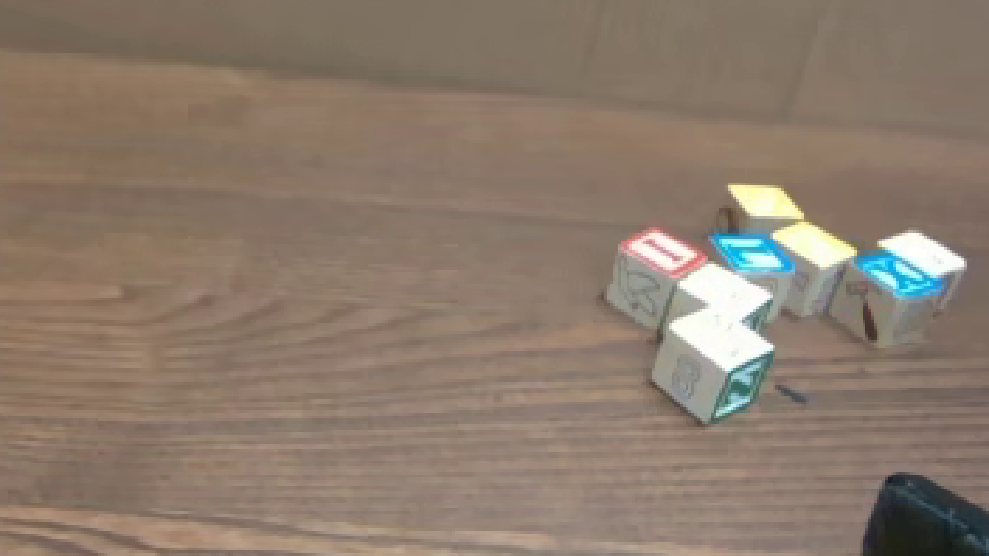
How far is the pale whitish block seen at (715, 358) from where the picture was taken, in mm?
349 mm
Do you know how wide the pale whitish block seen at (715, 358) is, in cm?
4.3 cm
